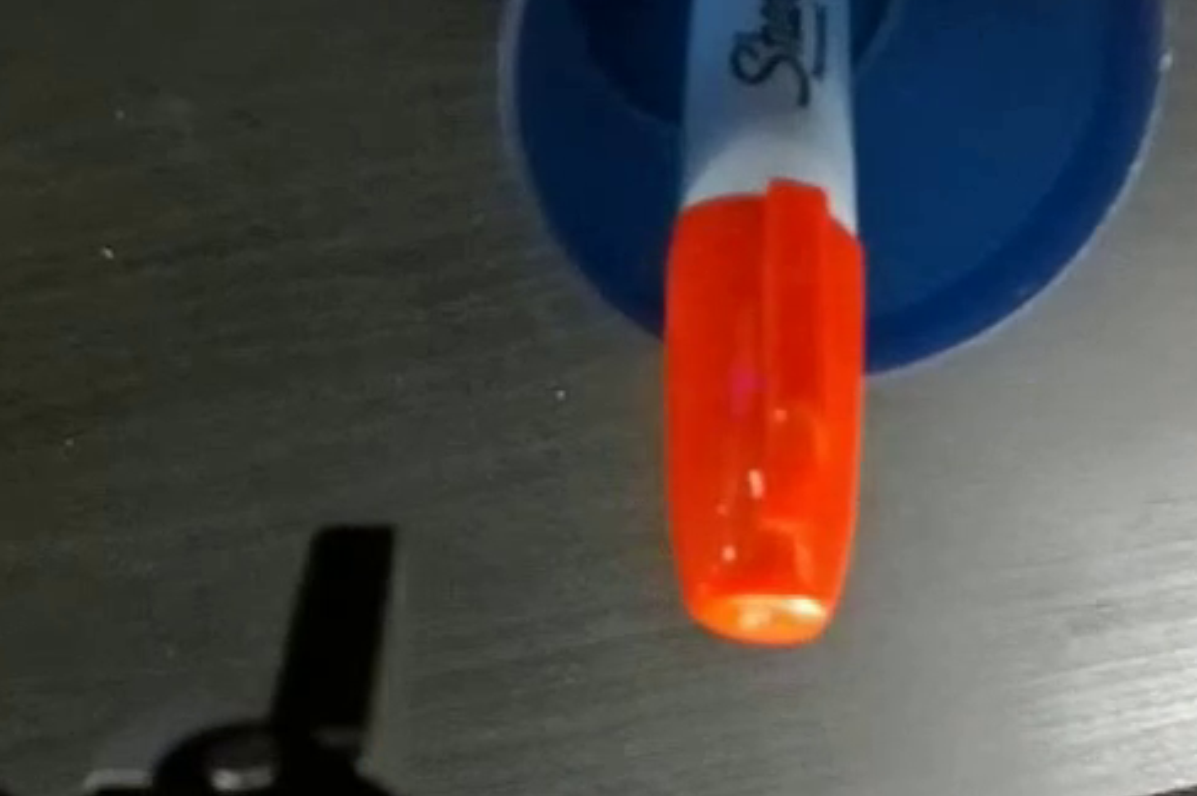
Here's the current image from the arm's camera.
A guess about which side of the red-orange cap at pixel (770, 259) the blue cup at pixel (1008, 30) is on turned out incorrect. Which side was guessed, left or right?
=> left
Sweeping your eyes across the image from right to left, which do you reach first, the blue cup at pixel (1008, 30) or the red-orange cap at pixel (770, 259)?
=> the blue cup
